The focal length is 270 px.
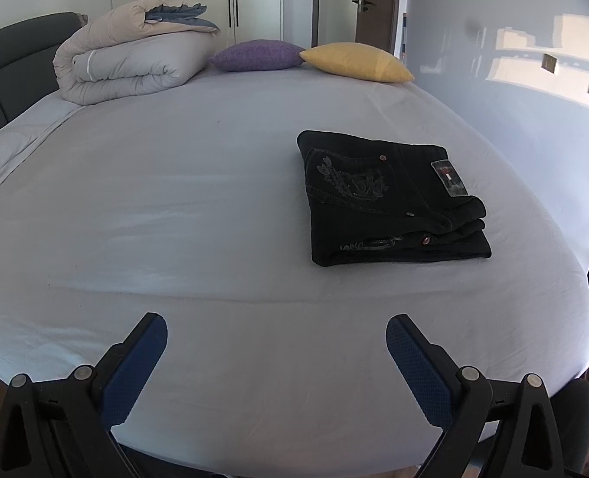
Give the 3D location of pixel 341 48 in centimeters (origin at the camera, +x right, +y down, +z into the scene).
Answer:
(17.3, -66.7, 75.9)

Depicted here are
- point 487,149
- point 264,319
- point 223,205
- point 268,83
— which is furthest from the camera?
point 268,83

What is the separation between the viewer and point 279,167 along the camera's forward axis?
374 millimetres

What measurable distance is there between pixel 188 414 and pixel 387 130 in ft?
1.759

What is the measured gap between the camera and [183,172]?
366 millimetres

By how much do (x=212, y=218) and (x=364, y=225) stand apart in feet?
0.548

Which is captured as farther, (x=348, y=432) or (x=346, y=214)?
(x=346, y=214)

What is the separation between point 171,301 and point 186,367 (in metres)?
0.064

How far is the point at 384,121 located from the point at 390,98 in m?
0.199

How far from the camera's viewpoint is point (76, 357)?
16.1 centimetres

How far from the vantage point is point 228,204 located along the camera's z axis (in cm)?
31.3

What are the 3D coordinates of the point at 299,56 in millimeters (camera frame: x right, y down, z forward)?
(30, -685, 841)

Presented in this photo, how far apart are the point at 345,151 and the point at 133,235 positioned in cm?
29.7

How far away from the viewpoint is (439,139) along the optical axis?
460 millimetres

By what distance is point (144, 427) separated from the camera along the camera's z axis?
13.5 centimetres

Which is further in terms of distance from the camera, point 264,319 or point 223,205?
point 223,205

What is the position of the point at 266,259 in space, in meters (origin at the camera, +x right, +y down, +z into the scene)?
(-0.026, 0.020, 0.256)

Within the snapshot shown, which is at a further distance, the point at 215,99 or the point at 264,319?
the point at 215,99

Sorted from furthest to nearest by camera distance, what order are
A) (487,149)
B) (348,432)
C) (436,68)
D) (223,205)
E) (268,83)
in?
1. (436,68)
2. (268,83)
3. (487,149)
4. (223,205)
5. (348,432)

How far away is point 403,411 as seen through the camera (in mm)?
156

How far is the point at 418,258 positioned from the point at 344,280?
86 mm

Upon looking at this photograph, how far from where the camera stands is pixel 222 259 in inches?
10.00

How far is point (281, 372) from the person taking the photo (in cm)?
18.0
